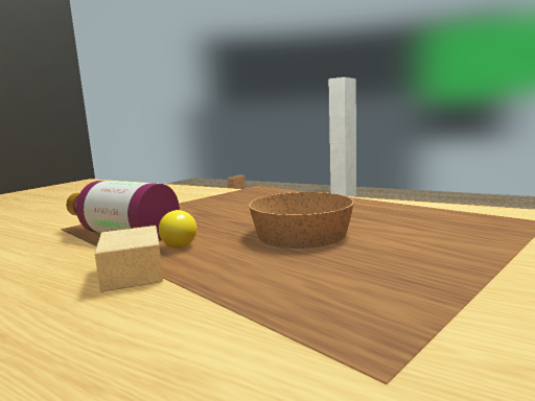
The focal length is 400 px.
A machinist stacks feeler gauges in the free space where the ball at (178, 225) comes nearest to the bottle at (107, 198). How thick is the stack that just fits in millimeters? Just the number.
16
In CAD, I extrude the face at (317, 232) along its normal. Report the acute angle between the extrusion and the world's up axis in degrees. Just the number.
76
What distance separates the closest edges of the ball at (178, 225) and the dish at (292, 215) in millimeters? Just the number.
60
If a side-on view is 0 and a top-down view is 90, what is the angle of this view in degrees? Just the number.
12
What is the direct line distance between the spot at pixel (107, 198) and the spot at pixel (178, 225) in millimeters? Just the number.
102
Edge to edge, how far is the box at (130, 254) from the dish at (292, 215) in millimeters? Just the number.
100
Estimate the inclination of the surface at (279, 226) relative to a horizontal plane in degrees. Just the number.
78
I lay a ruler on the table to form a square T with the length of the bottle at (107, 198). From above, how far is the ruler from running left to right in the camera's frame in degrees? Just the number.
60
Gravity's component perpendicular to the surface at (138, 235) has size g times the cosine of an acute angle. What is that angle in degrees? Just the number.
0
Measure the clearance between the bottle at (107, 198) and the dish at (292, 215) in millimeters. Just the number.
89
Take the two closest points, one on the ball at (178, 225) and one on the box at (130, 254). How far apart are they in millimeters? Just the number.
15
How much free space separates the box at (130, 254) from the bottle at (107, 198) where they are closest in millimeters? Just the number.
40
